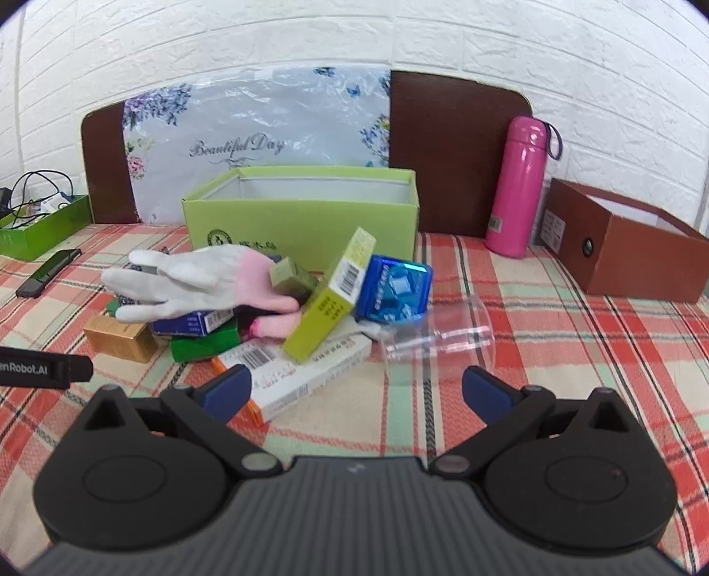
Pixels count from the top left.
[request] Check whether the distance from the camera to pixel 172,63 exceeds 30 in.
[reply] No
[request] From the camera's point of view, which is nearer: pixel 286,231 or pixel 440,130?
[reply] Pixel 286,231
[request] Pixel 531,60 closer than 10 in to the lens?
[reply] No
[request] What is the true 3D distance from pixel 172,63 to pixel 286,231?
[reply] 16.5 in
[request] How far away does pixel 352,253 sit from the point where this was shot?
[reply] 9.9 in
